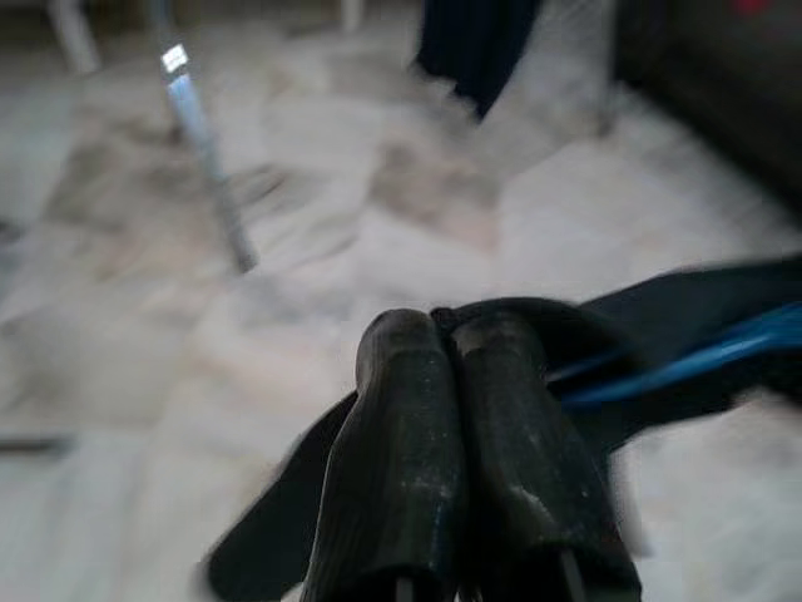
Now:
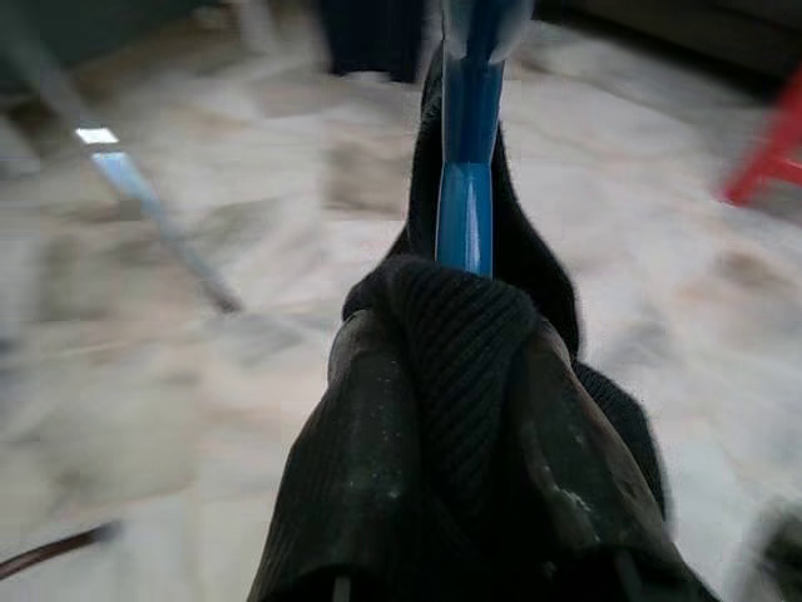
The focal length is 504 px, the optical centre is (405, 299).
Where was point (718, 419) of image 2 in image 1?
[686, 526]
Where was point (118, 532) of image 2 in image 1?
[65, 451]
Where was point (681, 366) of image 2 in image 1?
[664, 463]
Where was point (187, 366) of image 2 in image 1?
[186, 309]
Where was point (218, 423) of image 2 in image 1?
[199, 374]
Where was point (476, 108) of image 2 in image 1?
moved
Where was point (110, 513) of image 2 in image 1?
[62, 430]
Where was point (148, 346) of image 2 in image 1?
[153, 277]
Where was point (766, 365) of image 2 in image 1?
[747, 488]
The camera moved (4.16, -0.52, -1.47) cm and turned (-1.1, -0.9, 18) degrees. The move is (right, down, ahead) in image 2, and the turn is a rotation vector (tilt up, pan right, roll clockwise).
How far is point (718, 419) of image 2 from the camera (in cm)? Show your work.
Match in image 1: (686, 526)
Lens distortion: small
With the camera's turn undone = (686, 526) rotated by (1.1, 0.9, -18) degrees = (750, 418)
Parallax in x = 750 - 718 = 32 px
Pixels from centre = 750 - 405 = 345 px
Depth = (focal length * move right - pixels from centre * move ahead) / parallax = (504 * 4.16 - 345 * (-1.47)) / 32 = (2096.64 - (-507.15)) / 32 = 2603.79 / 32 = 81.4 cm
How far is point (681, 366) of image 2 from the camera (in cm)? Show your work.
Match in image 1: (664, 463)
Lens distortion: small
With the camera's turn undone = (664, 463) rotated by (1.1, 0.9, -18) degrees = (710, 364)
Parallax in x = 710 - 681 = 29 px
Pixels from centre = 710 - 405 = 305 px
Depth = (focal length * move right - pixels from centre * move ahead) / parallax = (504 * 4.16 - 305 * (-1.47)) / 29 = (2096.64 - (-448.35)) / 29 = 2544.99 / 29 = 87.8 cm
